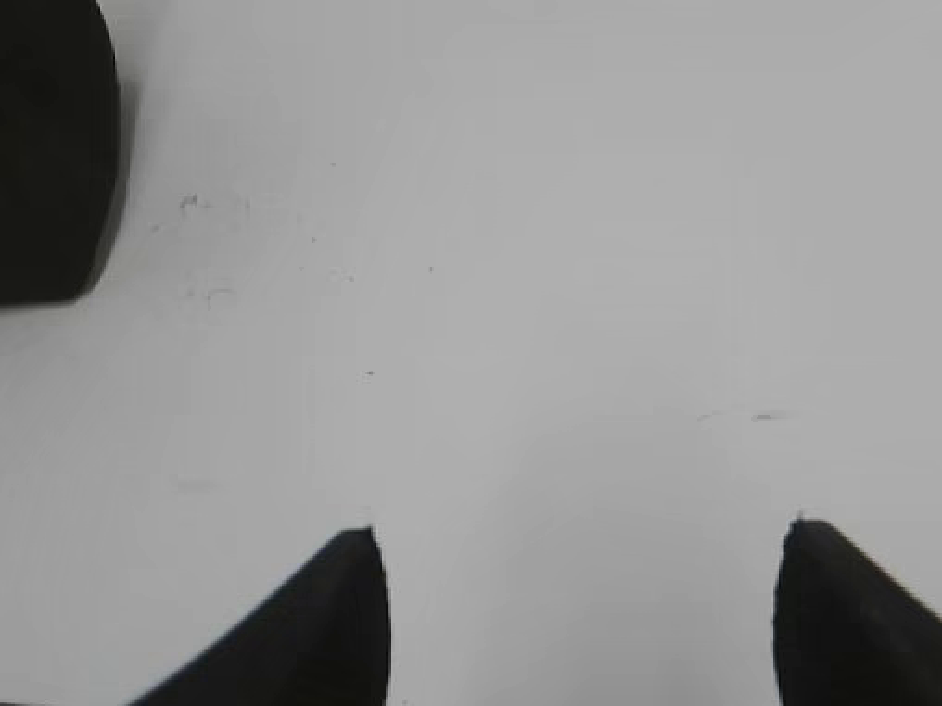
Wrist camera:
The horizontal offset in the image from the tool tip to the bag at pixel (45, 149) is 20.2 cm left.
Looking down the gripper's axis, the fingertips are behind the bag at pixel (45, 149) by 26.6 cm.
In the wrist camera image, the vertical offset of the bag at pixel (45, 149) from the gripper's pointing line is 1.9 cm up.
